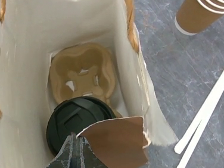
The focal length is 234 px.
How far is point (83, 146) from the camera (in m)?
0.124
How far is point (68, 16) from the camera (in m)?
0.306
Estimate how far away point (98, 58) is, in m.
0.391
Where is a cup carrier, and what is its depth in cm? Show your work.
Pixel: (82, 77)
Edge pixels: (48, 72), (115, 75)
Apparent span = √((115 − 48)² + (75 − 72)²) = 67 px
Physical span ≈ 11.1 cm
Distance from the camera = focal length × physical span ÷ apparent span = 234 × 11.1 ÷ 67 = 38.8 cm
